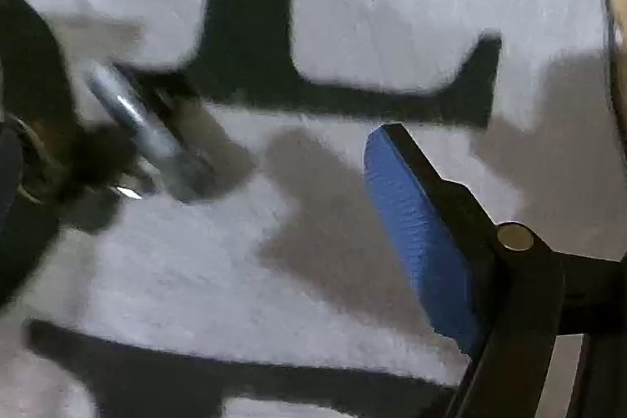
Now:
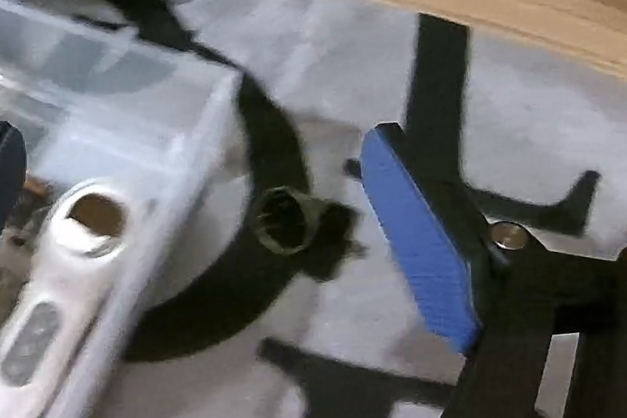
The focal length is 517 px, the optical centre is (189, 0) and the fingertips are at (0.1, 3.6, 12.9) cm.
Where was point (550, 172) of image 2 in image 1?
[428, 44]
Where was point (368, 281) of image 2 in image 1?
[162, 232]
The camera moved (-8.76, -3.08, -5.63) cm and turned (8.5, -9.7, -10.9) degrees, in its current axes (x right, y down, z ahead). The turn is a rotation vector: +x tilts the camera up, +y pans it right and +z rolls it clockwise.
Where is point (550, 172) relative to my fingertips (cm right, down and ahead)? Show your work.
Match in image 1: (428, 44)
Lens distortion: too large to triangulate
Estimated depth: about 25.2 cm
Right of the camera: about 22.7 cm
Down from the camera: about 10.8 cm
From the fingertips = (right, down, depth) - fingertips = (22.7, 10.8, 25.2) - (0.1, 3.6, 12.9) = (22.6, 7.2, 12.3) cm
If I closed now, would that point be between the fingertips? no
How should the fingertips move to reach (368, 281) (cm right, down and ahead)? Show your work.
Match in image 1: (162, 232)
Lens distortion: too large to triangulate
Estimated depth: about 21.7 cm
Right of the camera: about 8.9 cm
Down from the camera: about 13.9 cm
From the fingertips = (right, down, depth) - fingertips = (8.9, 13.9, 21.7) - (0.1, 3.6, 12.9) = (8.8, 10.3, 8.8) cm
If I closed now, would that point be between the fingertips? no
